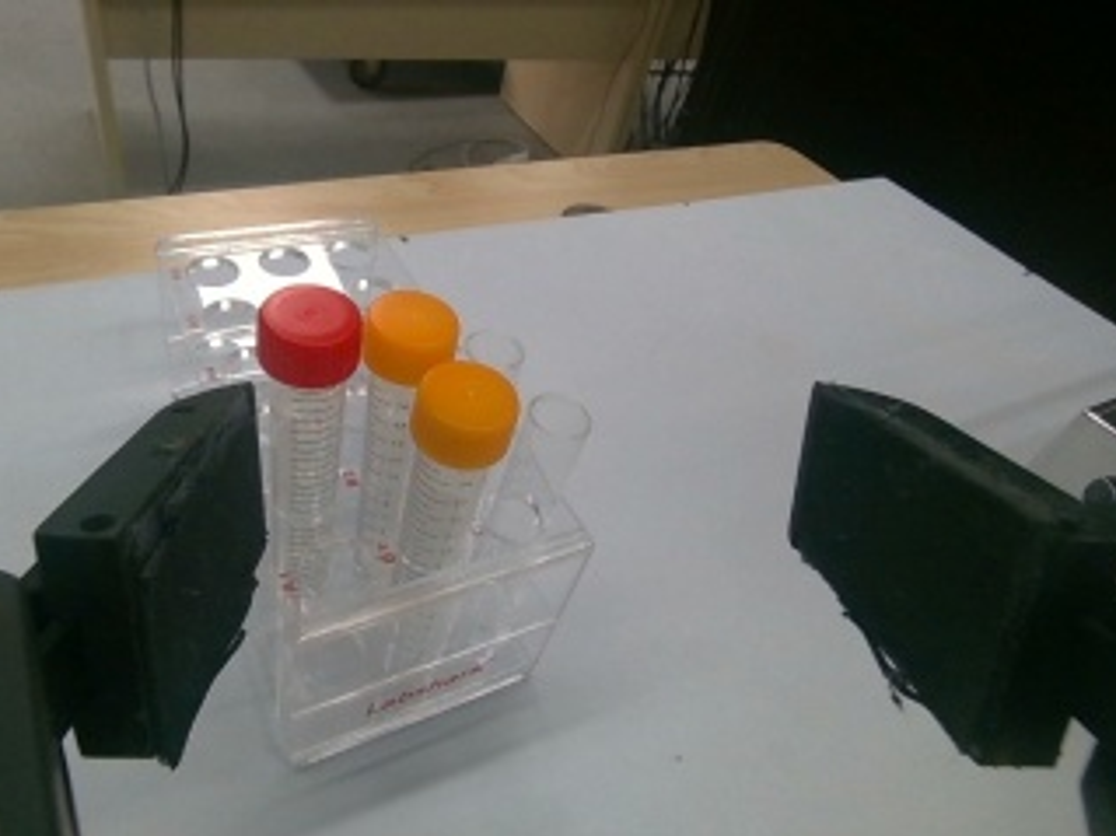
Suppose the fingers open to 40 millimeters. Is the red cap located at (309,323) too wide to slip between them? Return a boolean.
False

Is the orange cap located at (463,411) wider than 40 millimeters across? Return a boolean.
False

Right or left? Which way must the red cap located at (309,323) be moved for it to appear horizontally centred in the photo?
Right

